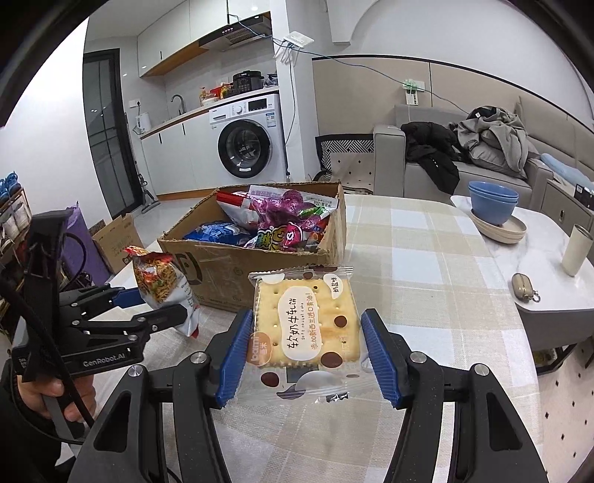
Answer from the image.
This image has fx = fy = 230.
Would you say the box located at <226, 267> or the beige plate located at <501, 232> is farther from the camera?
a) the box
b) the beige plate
b
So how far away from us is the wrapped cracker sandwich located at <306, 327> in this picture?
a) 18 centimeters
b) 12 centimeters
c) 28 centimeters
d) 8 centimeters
b
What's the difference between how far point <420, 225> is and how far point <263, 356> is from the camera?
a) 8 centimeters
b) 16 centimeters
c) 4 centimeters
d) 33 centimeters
d
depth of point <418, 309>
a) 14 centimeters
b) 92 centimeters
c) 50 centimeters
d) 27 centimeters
d
